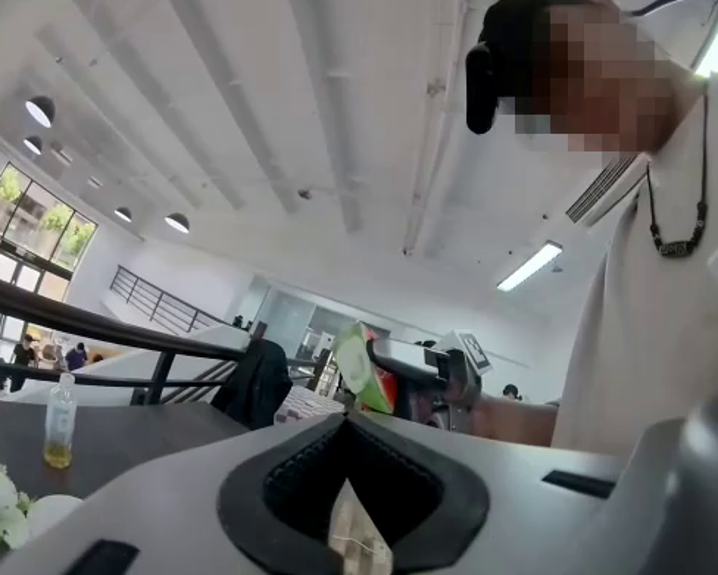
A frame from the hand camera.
how much farther is point (227, 305) compared to point (531, 262)
(1) 2.12 m (2) 0.99 m (3) 0.47 m (4) 4.51 m
=> 1
Can you tell how far point (261, 327) is from the camera?
(1) 0.93 m (2) 7.56 m (3) 3.75 m (4) 1.86 m
=> 3
Along the viewing direction, how far away is point (158, 181)?
(1) 14.81 m (2) 7.59 m (3) 28.93 m (4) 3.88 m
=> 4
